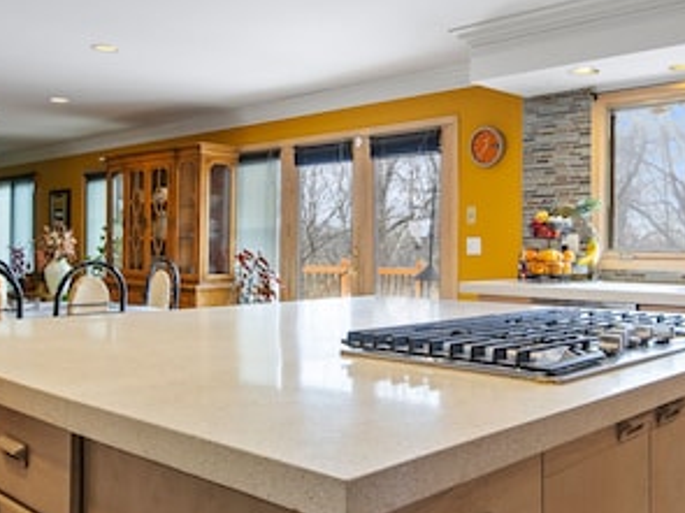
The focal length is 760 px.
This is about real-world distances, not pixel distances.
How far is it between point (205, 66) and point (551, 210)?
2441 mm

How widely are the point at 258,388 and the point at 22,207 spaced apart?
9389 millimetres

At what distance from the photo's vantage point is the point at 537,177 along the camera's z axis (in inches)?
184

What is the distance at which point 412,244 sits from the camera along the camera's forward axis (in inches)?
213

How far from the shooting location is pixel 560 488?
3.63 feet

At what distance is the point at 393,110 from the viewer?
5455mm

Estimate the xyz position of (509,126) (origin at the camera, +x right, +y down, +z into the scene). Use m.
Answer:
(1.07, -0.83, 4.79)

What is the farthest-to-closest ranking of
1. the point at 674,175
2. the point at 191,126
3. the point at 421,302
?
the point at 191,126 > the point at 674,175 > the point at 421,302

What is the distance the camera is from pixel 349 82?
18.2ft

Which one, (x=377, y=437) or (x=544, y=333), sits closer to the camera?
(x=377, y=437)

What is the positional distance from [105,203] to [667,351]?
7.32m

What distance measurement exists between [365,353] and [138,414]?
59 centimetres

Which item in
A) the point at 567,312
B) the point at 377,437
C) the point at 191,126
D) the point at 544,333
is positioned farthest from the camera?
the point at 191,126

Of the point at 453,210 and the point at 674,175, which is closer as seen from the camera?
the point at 674,175

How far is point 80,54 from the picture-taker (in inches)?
189

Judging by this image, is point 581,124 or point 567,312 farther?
point 581,124

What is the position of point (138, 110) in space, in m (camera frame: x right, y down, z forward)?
(-1.79, -1.29, 6.78)

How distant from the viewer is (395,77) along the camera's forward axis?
17.6 ft

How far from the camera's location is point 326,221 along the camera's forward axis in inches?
236

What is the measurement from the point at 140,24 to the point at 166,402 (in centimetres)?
347

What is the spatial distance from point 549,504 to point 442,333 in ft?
1.93

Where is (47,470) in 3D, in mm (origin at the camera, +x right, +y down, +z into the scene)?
(-476, 347, 1261)

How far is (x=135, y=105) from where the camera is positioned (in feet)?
21.5
